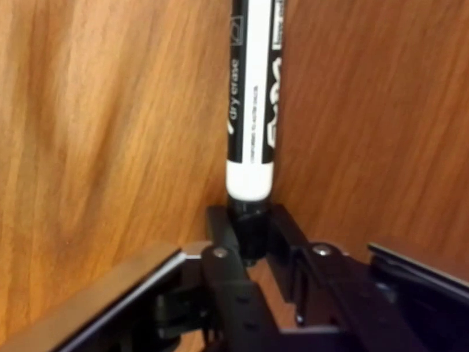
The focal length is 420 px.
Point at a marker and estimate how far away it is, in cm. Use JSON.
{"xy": [254, 146], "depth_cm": 14.5}
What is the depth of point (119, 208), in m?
0.17
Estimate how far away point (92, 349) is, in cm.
9.0
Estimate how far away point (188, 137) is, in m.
0.16
